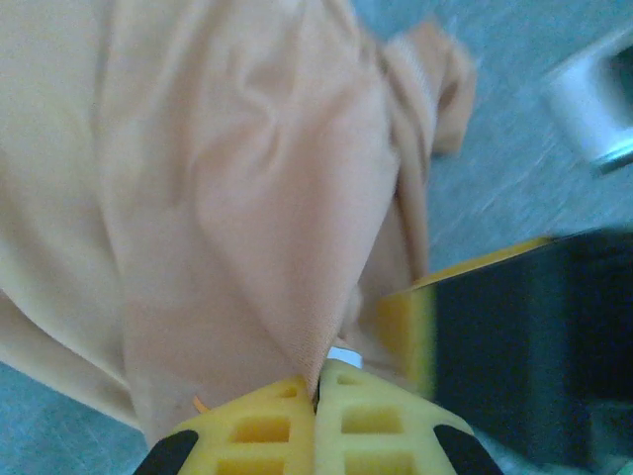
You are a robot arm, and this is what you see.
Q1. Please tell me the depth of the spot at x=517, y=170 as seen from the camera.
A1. 0.288 meters

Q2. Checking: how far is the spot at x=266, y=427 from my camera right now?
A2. 0.071 meters

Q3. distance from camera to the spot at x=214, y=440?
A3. 0.063 meters

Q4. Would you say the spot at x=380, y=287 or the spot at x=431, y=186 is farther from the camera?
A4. the spot at x=431, y=186

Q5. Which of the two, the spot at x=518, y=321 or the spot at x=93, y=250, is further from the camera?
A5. the spot at x=93, y=250

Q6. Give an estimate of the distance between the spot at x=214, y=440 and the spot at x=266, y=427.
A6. 0.011 meters

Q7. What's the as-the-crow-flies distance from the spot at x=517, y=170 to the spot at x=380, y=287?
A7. 0.158 meters

